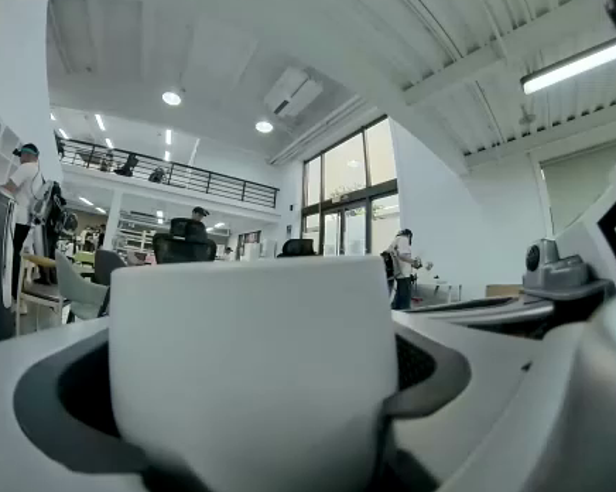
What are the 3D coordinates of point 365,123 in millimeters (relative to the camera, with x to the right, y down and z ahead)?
(1564, -2990, 4897)

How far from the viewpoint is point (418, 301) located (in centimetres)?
317.5

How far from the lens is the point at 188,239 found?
4.409ft

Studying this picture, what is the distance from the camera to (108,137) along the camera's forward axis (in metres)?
4.201

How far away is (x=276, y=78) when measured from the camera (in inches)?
175.66

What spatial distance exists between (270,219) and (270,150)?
2506 millimetres

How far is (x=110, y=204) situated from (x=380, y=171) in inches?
290.37

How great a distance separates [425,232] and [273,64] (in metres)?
5.003

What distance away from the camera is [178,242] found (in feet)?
4.473

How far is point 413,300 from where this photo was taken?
320.5 centimetres

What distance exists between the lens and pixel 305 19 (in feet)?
3.172

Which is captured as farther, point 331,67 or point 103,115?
point 103,115

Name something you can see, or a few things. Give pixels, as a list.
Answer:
- cup [255, 366]

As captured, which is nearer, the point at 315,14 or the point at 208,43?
the point at 315,14

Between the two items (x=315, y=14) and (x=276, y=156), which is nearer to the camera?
(x=315, y=14)

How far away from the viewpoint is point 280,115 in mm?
4993

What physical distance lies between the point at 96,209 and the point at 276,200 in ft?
19.701

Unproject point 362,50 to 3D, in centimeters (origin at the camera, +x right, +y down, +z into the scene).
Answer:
(52.8, -150.7, 129.9)
